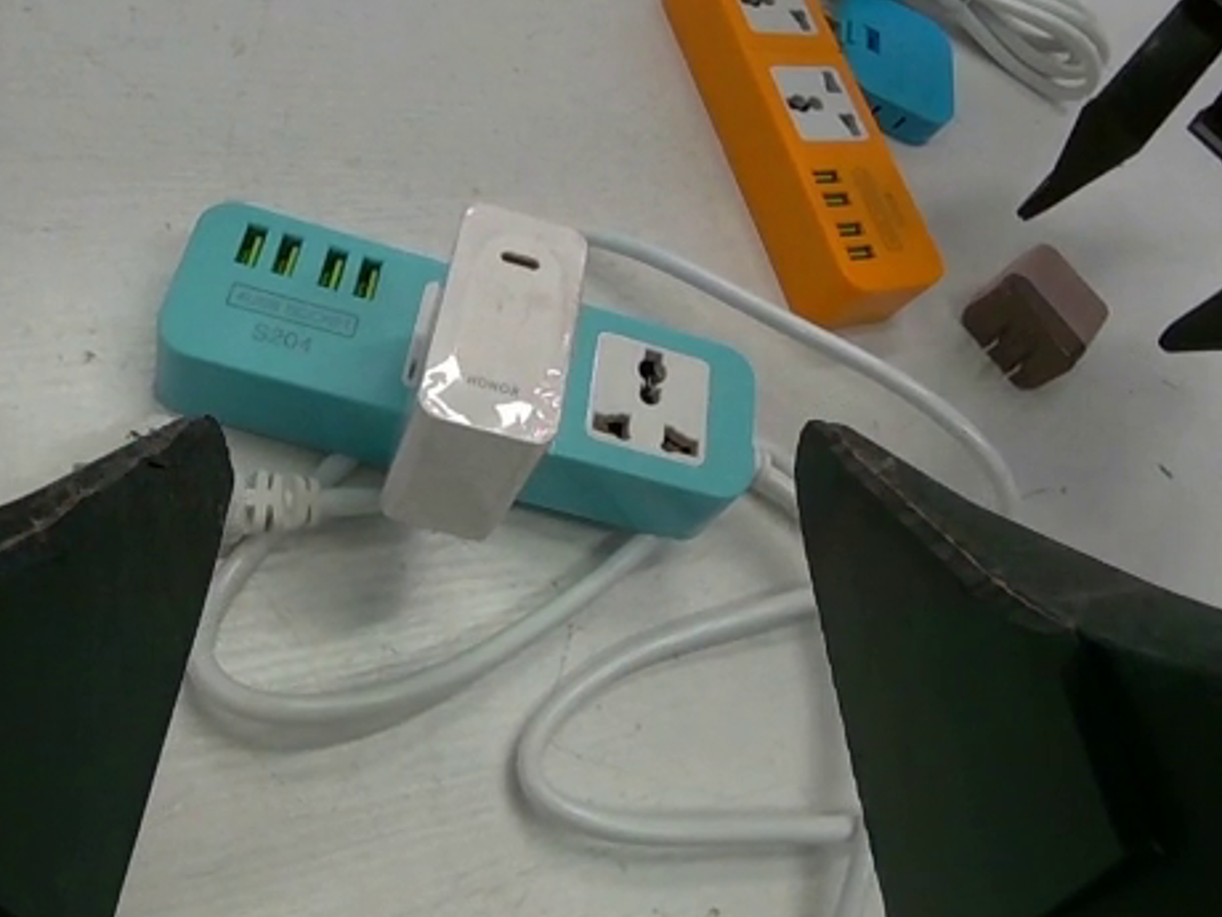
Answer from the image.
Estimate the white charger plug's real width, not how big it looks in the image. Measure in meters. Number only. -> 0.029
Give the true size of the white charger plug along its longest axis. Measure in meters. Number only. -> 0.073
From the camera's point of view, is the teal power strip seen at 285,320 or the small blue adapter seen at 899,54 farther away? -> small blue adapter
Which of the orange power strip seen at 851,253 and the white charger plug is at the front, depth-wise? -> white charger plug
